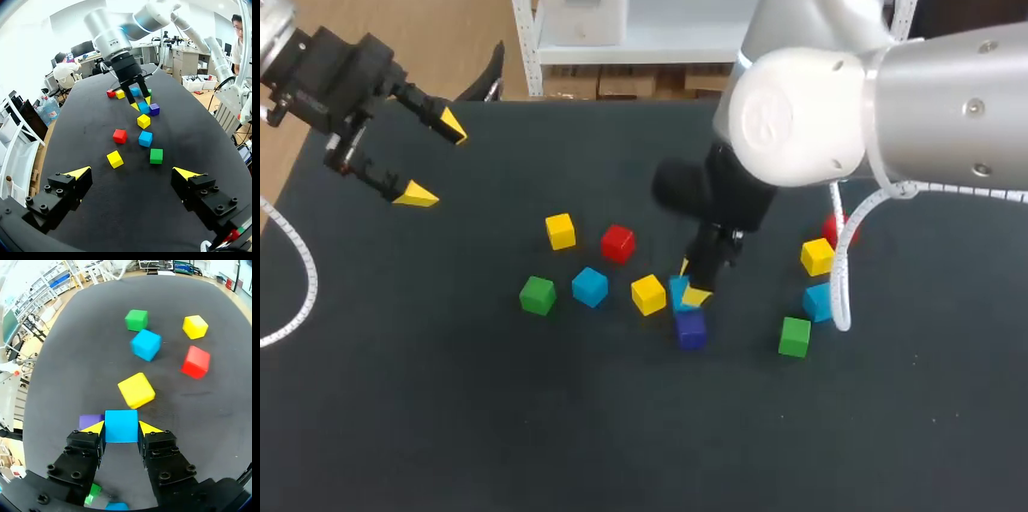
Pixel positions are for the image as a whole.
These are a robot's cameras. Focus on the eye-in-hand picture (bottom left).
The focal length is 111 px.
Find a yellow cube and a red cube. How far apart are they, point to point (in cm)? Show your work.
Yellow cube: at (137, 390), depth ≈ 12.1 cm
Red cube: at (195, 362), depth ≈ 11.7 cm
Offset in the image plane ≈ 8.2 cm
Depth offset = 12.1 − 11.7 = 0.4 cm
Total distance = √(offset in the image plane² + depth offset²) = √(8.2² + 0.4²) = 8.2 cm
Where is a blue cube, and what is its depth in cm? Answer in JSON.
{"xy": [120, 425], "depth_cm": 9.3}
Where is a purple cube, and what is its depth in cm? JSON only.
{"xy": [90, 419], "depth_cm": 12.0}
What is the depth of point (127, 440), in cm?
8.6
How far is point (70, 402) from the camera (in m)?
0.168
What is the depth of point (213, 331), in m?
0.155
